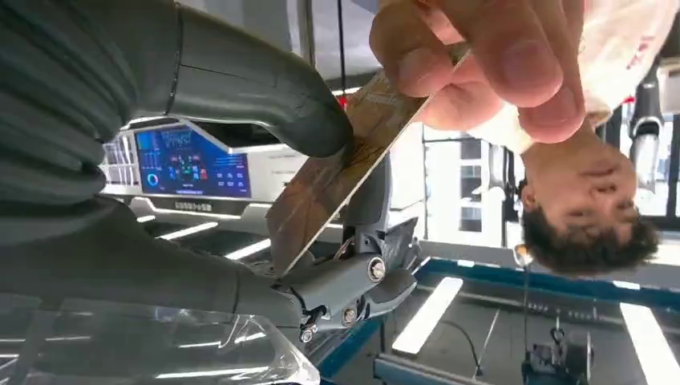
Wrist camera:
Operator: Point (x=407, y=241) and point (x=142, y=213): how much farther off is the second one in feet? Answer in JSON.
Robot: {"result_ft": 12.8}
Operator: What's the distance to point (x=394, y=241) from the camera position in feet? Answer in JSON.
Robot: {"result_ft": 11.2}
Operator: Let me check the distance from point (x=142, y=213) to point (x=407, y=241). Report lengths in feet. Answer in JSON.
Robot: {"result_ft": 21.2}
